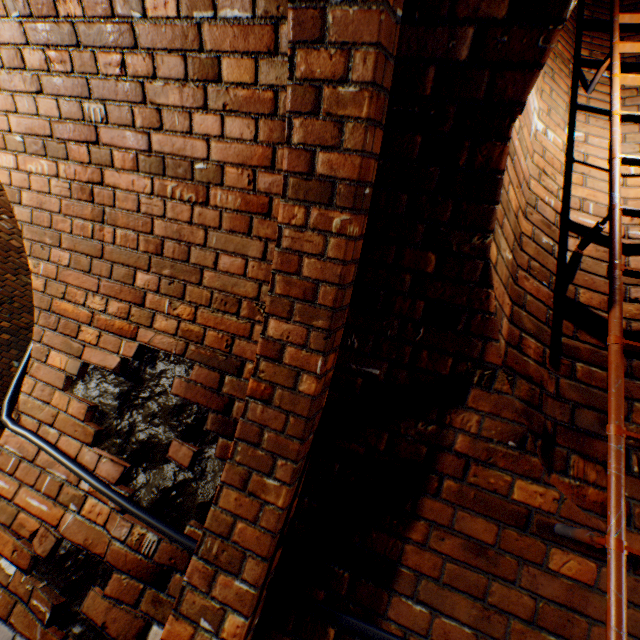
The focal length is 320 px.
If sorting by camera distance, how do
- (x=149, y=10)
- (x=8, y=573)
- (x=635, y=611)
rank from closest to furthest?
(x=635, y=611) < (x=149, y=10) < (x=8, y=573)

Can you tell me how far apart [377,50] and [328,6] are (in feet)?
0.55

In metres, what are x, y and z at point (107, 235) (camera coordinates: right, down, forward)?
(-1.11, -0.44, 1.68)

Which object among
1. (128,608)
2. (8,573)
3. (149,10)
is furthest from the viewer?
(8,573)

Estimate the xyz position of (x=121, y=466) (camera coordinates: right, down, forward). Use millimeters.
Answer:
(-944, 697, 1521)

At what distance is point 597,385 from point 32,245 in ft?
9.64

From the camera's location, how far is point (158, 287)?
5.31 feet

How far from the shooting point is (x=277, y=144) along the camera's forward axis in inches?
49.6

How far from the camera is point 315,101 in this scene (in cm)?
96

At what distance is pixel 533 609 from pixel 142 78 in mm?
2518

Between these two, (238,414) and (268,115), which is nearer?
(268,115)

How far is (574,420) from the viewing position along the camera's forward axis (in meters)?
1.25

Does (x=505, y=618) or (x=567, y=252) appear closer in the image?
(x=505, y=618)

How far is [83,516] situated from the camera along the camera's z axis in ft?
4.93

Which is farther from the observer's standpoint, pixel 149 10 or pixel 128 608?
pixel 128 608

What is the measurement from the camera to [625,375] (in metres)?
1.33

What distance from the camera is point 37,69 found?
1.50 m

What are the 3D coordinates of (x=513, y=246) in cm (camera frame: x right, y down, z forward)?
(81, -31, 135)

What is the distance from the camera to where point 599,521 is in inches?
43.9

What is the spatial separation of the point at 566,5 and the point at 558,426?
1322mm

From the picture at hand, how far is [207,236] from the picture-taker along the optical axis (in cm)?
149

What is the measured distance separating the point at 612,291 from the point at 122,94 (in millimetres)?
2149

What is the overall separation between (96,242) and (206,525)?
150 centimetres
